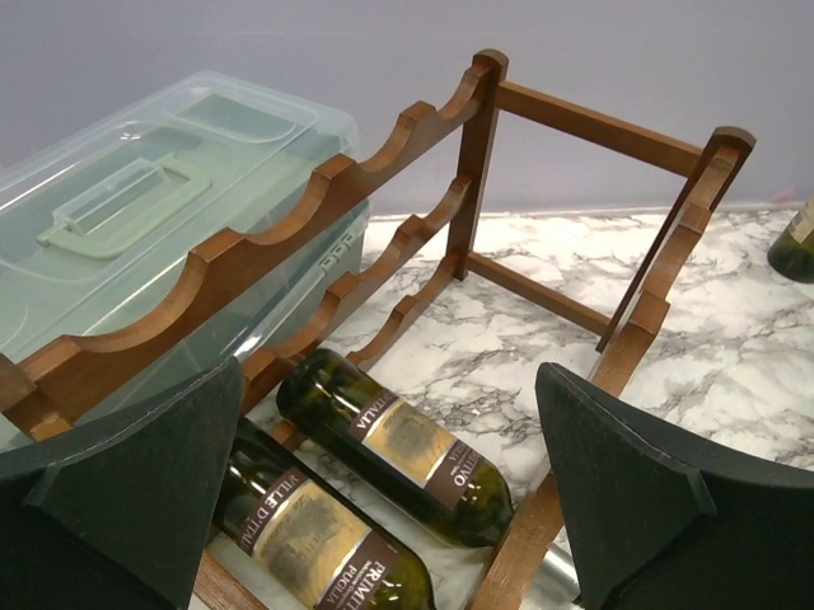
Moving the dark wooden rack at (x=64, y=380) away from the photo's centre by pulling: which side is the puller on, right or left?
left
Would a gripper nudging the dark wooden rack at (x=64, y=380) straight to the image's closest side edge push it left or right?
left
